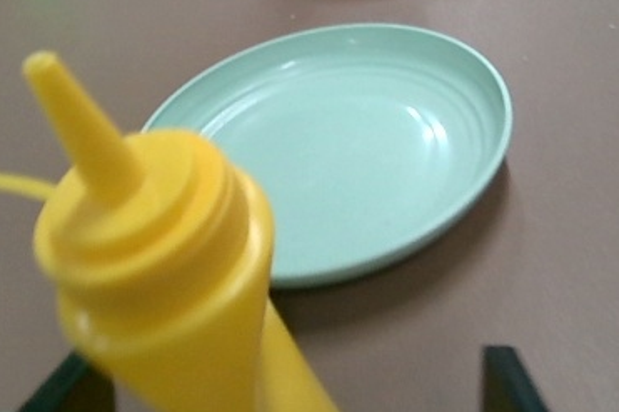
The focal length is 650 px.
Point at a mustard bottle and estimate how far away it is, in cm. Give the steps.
Location: (154, 231)
Edge pixels: (107, 373), (271, 219)
Span in the image = √((271 − 107)² + (373 − 219)²) = 225 px
Actual span ≈ 3.9 cm
Depth = focal length × actual span / span in the image = 650 × 3.9 / 225 = 11.3 cm
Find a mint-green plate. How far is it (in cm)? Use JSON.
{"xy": [369, 129], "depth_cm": 35.4}
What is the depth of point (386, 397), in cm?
23.4
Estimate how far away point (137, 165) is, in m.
0.111
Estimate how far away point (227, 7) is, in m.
0.530
